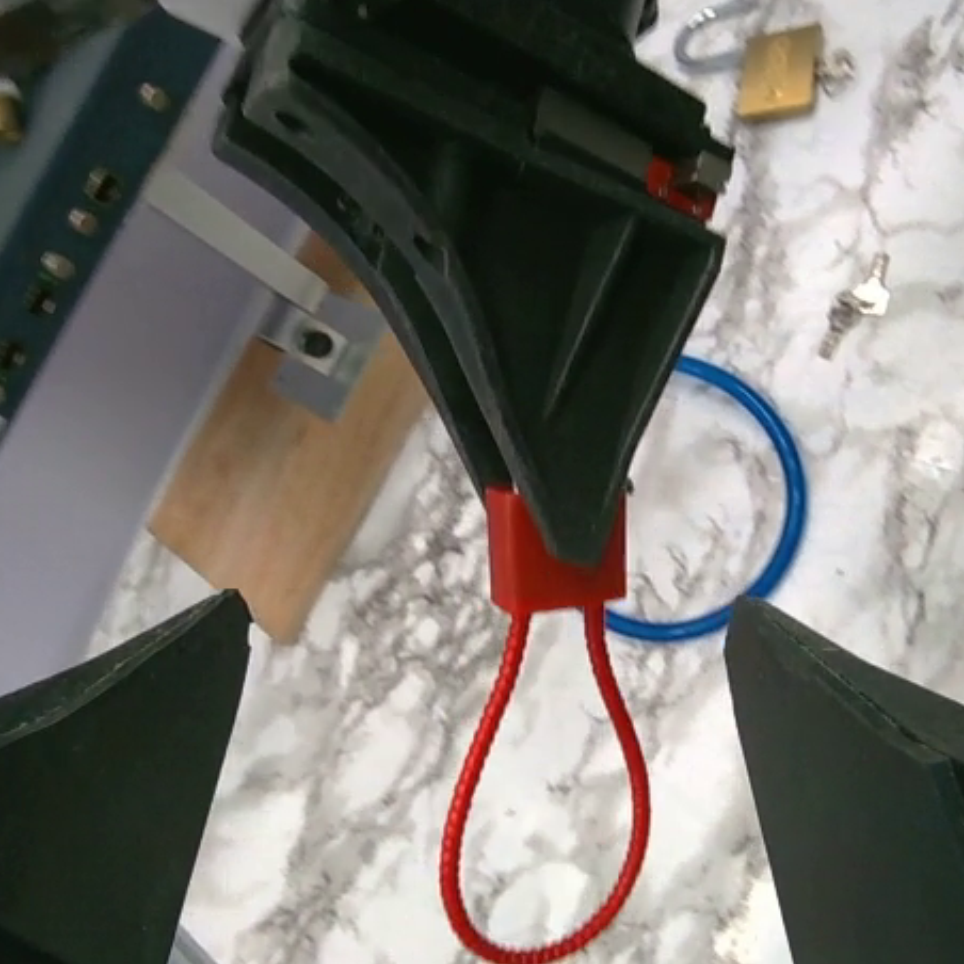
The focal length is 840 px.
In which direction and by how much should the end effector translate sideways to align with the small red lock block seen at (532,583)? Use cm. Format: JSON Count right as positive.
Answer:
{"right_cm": 0.9}
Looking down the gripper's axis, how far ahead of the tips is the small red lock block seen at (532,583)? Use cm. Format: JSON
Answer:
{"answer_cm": 3.6}
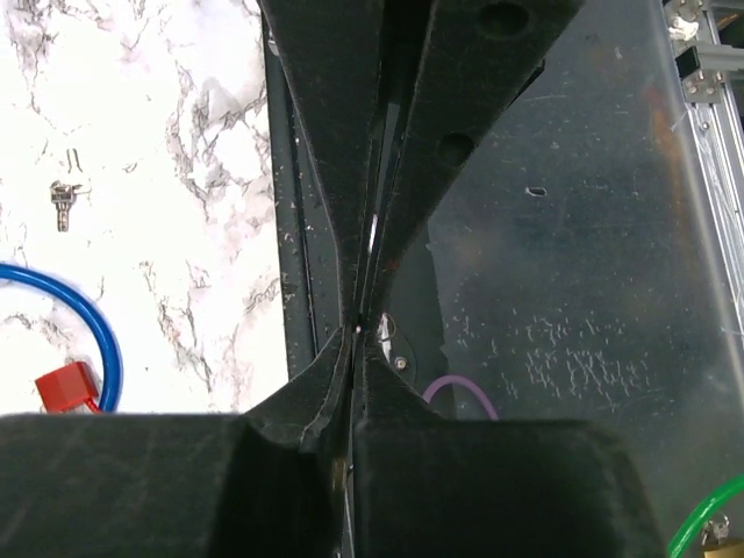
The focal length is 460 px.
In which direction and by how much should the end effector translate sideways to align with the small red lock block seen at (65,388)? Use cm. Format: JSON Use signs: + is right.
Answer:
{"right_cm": -22.8}
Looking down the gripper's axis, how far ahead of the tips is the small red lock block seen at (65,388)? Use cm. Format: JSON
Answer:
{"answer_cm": 7.7}
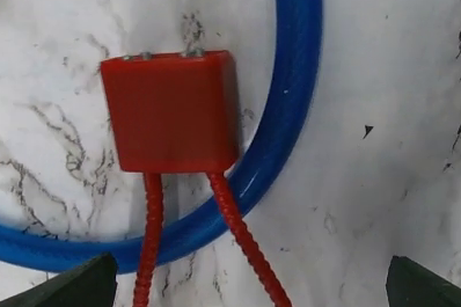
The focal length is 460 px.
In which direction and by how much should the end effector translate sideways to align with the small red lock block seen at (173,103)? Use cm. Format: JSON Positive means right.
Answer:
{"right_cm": -1.8}
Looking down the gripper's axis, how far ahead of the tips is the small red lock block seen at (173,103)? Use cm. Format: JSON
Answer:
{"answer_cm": 1.3}
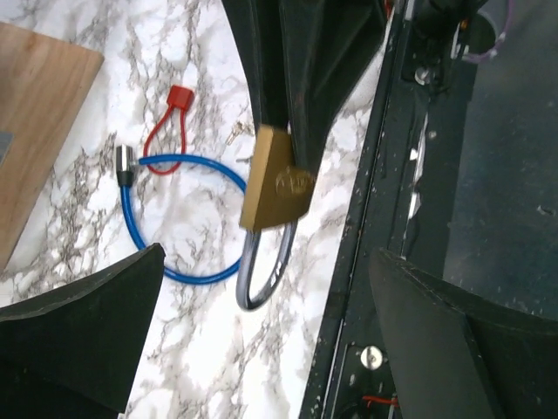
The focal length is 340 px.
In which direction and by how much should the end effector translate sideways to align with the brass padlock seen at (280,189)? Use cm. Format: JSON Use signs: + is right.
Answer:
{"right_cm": 0.6}
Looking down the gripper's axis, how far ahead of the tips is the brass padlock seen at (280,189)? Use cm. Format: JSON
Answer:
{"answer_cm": 3.6}
